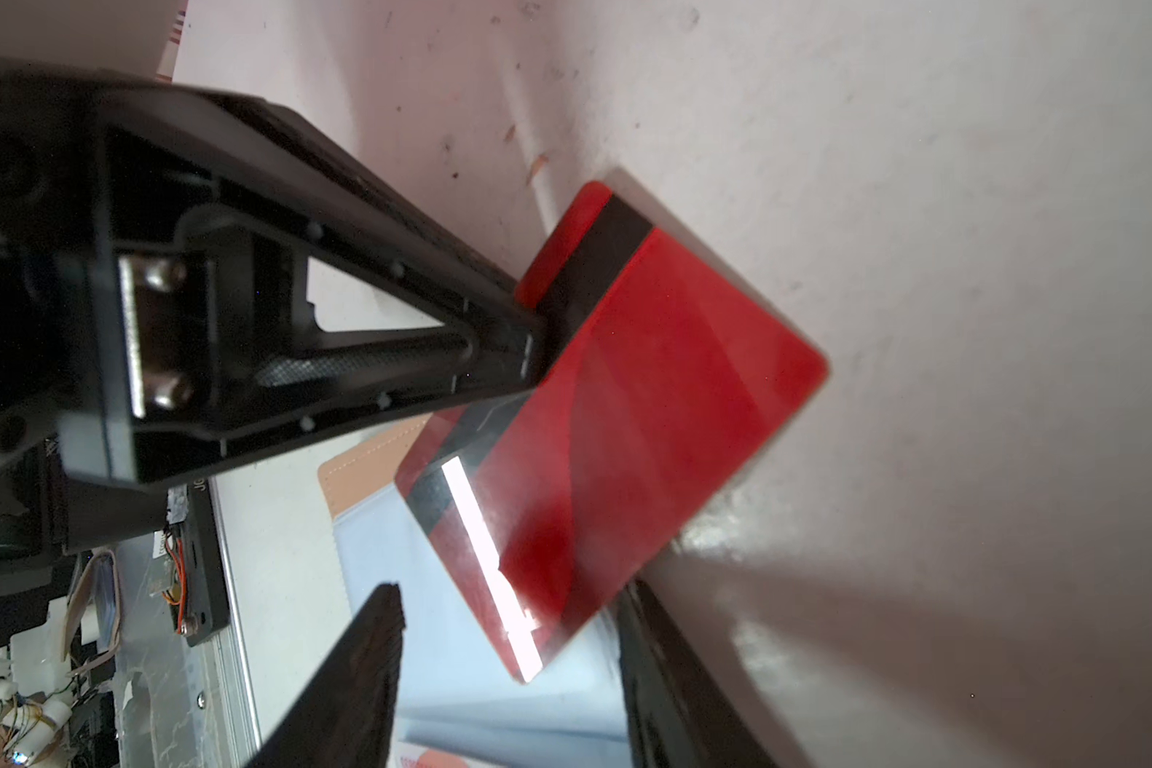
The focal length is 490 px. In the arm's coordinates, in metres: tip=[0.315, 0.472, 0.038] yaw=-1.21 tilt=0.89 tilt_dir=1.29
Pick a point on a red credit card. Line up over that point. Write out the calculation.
Red credit card: pixel (547, 484)
Going straight down, the gripper lands at: (546, 584)
Gap right in the picture ≈ 0.000 m
Gap up in the picture ≈ 0.020 m
Picture right, in the arm's axes = (cos(yaw), sin(yaw)) = (cos(-1.21), sin(-1.21)) = (0.353, -0.936)
Picture up, in the arm's axes = (-sin(yaw), cos(yaw)) = (0.936, 0.353)
Move = gap right · picture right + gap up · picture up = 0.000 · (0.353, -0.936) + 0.020 · (0.936, 0.353) = (0.019, 0.007) m
New position = tip + move = (0.315, 0.472) + (0.019, 0.007) = (0.334, 0.479) m
Distance to move = √(0.019² + 0.007²) = 0.02025 m
Lined up already (within 0.02 m)? 0.02025 ≥ 0.02, so no
